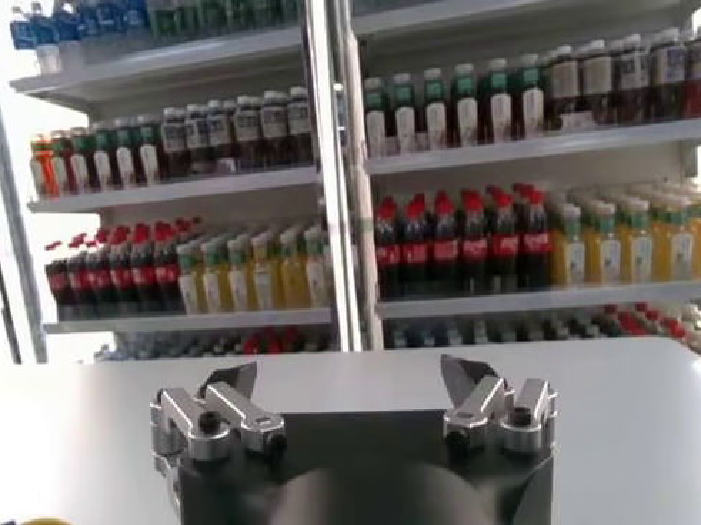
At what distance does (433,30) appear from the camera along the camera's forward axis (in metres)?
1.223

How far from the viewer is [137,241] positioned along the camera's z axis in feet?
4.329

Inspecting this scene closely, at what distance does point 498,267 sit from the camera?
1.149 metres

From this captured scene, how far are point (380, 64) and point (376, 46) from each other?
13.3cm

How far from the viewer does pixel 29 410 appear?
0.600 metres

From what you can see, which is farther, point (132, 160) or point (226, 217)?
point (226, 217)

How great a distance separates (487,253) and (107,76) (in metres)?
1.117

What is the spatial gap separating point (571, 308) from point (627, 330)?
17.9 centimetres

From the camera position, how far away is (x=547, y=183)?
4.669 feet

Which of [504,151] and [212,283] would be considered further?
[212,283]

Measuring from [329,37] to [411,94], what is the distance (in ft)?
0.813

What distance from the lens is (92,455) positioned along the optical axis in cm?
47.9

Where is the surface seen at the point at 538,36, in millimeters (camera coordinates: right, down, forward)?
(531, -638, 1350)

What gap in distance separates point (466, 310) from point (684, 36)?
2.513ft

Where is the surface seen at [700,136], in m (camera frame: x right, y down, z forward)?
(0.756, -0.273, 1.040)

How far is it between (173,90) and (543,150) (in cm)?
113.7

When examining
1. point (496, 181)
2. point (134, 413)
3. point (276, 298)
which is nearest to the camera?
point (134, 413)

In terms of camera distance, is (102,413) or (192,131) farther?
(192,131)

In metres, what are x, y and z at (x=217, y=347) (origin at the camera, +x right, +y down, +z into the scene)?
(-0.410, 0.262, 1.445)

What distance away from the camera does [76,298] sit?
1363 millimetres

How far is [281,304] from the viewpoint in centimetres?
126.5

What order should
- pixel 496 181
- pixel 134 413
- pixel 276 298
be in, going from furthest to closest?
pixel 496 181 → pixel 276 298 → pixel 134 413

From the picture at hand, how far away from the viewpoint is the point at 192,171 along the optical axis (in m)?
1.286
